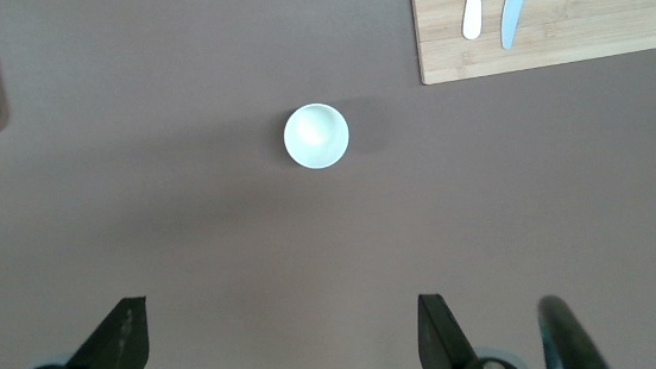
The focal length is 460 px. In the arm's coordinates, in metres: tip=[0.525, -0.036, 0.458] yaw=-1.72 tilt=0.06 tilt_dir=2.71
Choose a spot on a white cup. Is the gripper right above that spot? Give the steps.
White cup: pixel (316, 133)
Going straight down, the gripper lands at: (306, 122)
Offset right in the image: about 0.012 m
Offset up in the image: about -0.015 m
Image right, in the arm's axes = (cos(yaw), sin(yaw)) = (cos(-1.72), sin(-1.72)) = (-0.149, -0.989)
Image up, in the arm's axes = (-sin(yaw), cos(yaw)) = (0.989, -0.149)
Move = offset right * image right + offset up * image up = 0.012 * (-0.149, -0.989) + (-0.015) * (0.989, -0.149) = (-0.017, -0.010) m
New position = tip + move = (0.525, -0.036) + (-0.017, -0.010) = (0.508, -0.046) m
Length of the move = sqrt((-0.017)^2 + (-0.010)^2) = 0.01972 m
Lined up (within 0.02 m)? 0.01972 < 0.02, so yes
